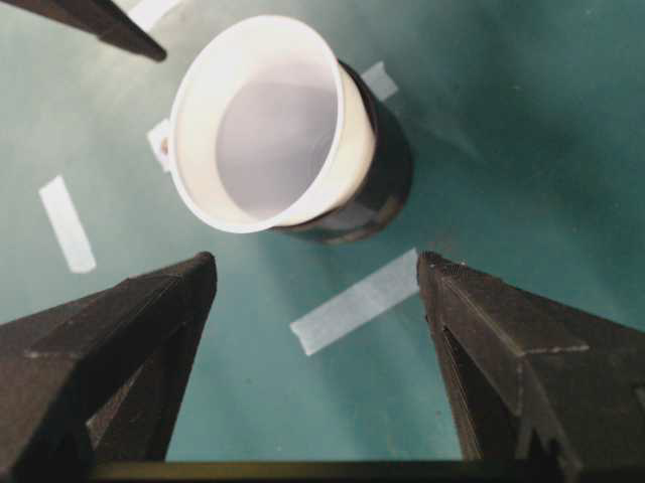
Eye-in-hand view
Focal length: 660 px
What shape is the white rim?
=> Round
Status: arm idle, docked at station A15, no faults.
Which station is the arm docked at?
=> Station A15
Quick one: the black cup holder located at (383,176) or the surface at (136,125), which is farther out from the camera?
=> surface at (136,125)
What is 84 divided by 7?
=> 12
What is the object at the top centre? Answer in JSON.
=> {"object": "cup"}
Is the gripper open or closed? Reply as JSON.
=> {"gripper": "open"}
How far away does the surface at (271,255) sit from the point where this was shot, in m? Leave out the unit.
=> 0.326
